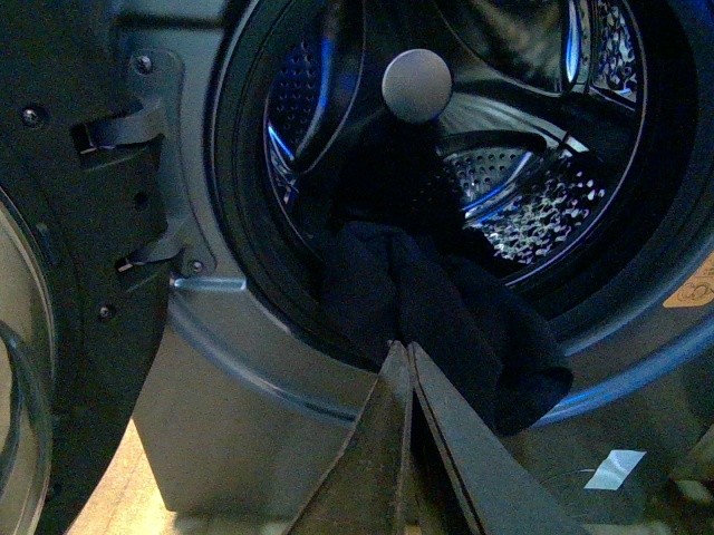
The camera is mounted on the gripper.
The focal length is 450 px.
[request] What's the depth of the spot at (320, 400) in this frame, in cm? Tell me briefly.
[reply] About 42.8 centimetres from the camera.
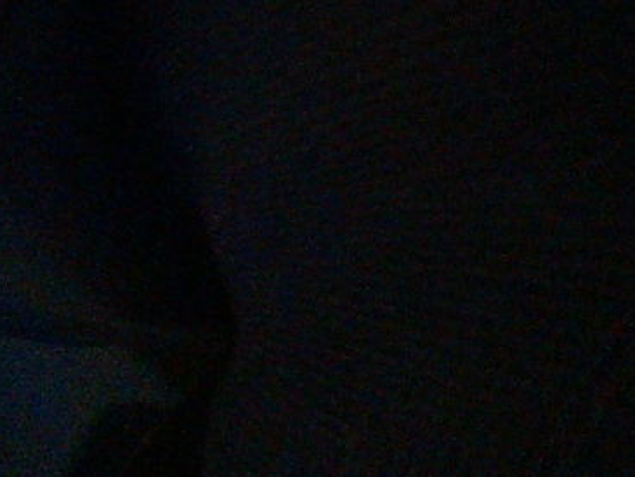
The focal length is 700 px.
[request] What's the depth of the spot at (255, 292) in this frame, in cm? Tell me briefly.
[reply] About 7.4 centimetres from the camera.
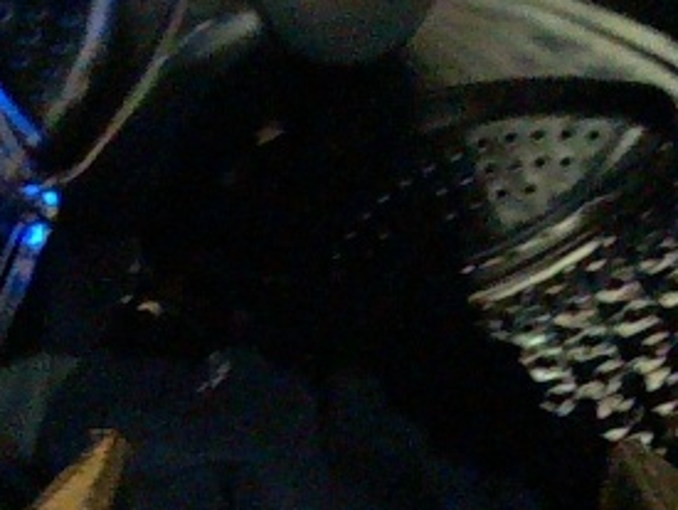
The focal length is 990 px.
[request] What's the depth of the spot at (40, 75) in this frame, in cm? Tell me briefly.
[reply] About 63.2 centimetres from the camera.
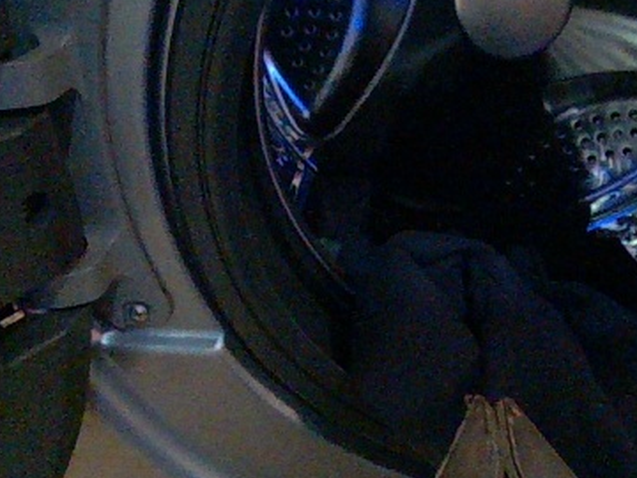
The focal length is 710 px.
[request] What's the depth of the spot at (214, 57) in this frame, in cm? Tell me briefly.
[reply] About 27.5 centimetres from the camera.
